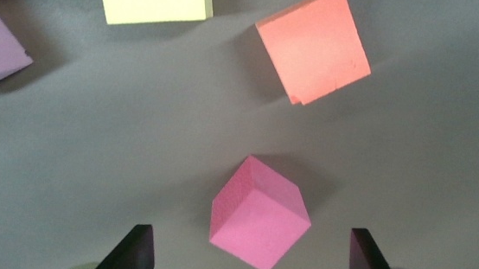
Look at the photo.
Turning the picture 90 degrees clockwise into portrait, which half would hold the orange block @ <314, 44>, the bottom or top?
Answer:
bottom
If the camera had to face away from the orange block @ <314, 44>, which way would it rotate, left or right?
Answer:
left
